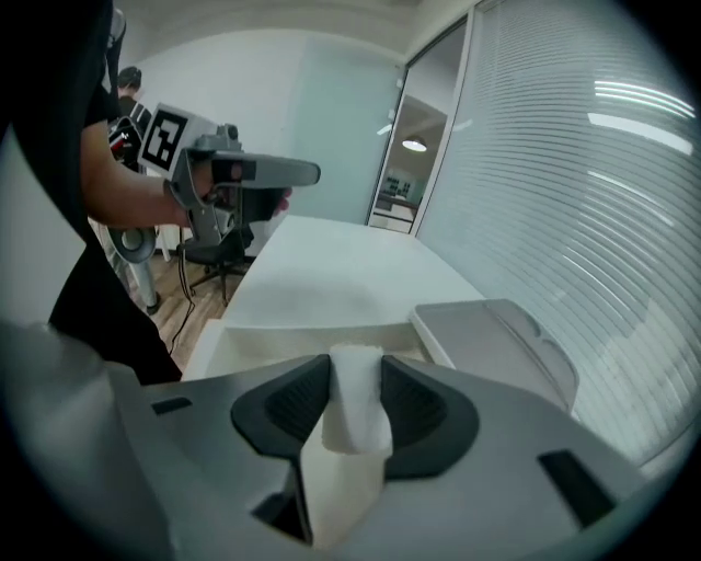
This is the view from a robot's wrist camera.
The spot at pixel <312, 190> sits 136.1 centimetres from the camera.
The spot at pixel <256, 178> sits 13.3 centimetres from the camera.
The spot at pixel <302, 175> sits 15.0 centimetres from the camera.
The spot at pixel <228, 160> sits 11.8 centimetres from the camera.
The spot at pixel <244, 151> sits 105.3 centimetres from the camera.
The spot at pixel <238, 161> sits 12.1 centimetres from the camera.
